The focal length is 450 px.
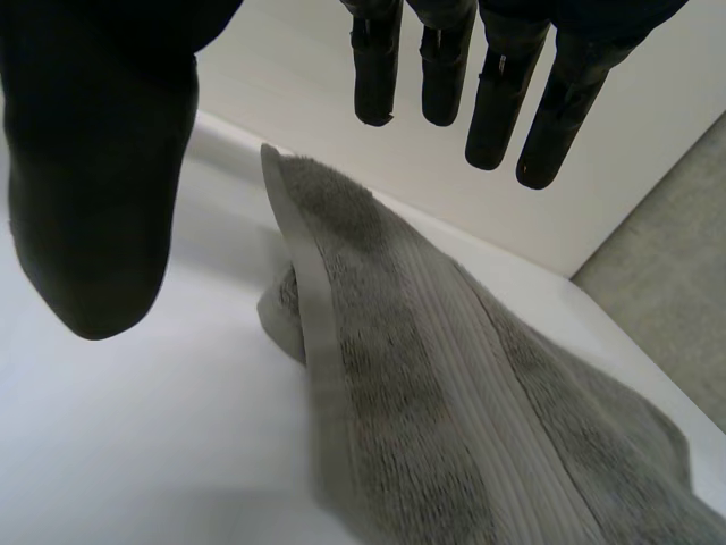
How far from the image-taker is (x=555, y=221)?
0.768 metres

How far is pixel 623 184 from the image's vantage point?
75.1cm

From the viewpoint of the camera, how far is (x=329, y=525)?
21.9 cm

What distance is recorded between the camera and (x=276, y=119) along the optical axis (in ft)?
1.930

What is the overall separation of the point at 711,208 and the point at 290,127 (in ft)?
2.167

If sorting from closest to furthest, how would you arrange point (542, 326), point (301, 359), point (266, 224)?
point (301, 359)
point (266, 224)
point (542, 326)

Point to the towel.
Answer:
(453, 397)

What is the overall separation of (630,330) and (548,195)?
266mm

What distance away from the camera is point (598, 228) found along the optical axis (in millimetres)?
799

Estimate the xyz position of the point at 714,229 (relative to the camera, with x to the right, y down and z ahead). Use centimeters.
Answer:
(54.8, -6.0, 68.3)

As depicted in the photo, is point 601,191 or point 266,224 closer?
point 266,224

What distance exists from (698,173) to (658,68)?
20.4cm

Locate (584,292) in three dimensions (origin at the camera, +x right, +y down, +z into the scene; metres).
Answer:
(0.426, 0.044, 0.840)

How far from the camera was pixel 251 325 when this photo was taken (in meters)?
0.310

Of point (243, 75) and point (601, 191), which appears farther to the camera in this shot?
point (601, 191)

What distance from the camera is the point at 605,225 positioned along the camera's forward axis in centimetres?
79.7

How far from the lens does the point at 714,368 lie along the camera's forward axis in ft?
2.054

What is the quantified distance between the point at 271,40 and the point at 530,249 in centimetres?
53.9
